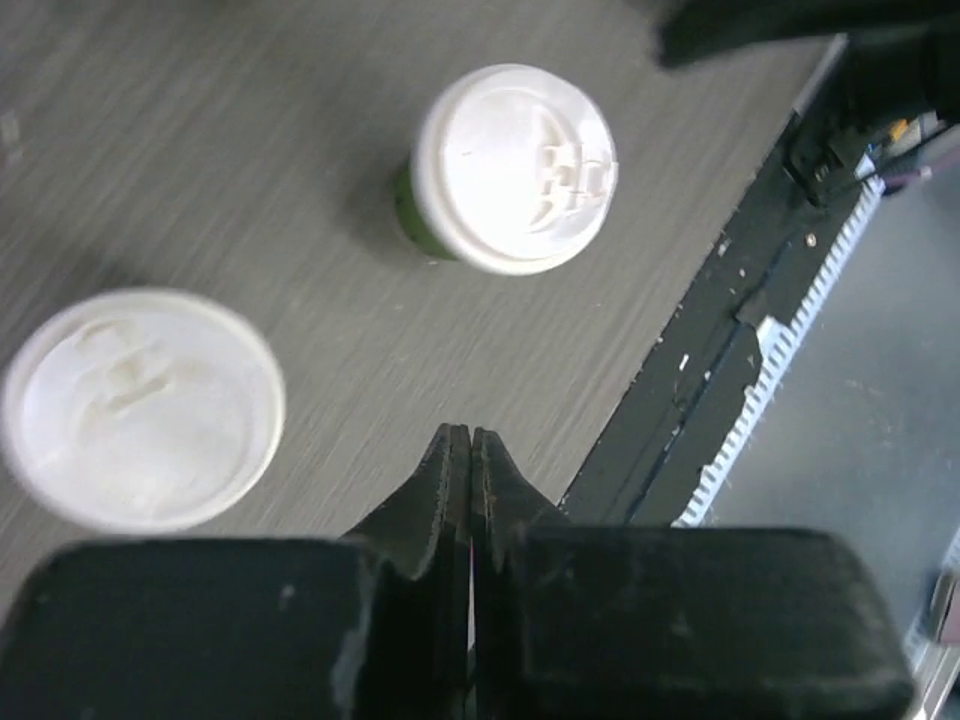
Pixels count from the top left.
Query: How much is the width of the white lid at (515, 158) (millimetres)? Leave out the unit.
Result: 87
